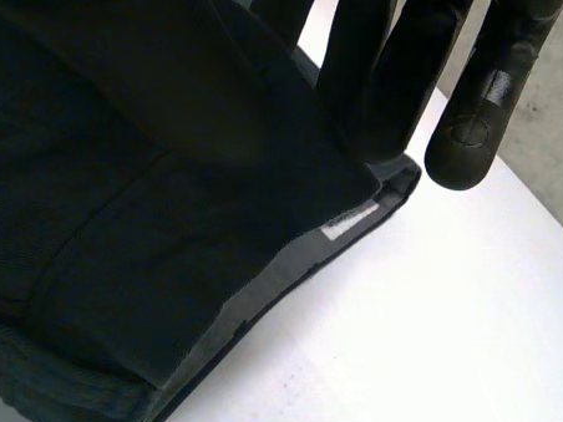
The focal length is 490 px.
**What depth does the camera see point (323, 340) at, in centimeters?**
Roughly 25.9 centimeters.

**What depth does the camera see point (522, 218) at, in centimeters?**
Roughly 57.2 centimeters.

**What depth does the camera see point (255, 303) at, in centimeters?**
Roughly 25.0 centimeters.

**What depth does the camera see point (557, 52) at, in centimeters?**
Roughly 60.6 centimeters.

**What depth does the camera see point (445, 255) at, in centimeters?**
Roughly 39.1 centimeters.

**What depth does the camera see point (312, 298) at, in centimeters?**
Roughly 27.4 centimeters.

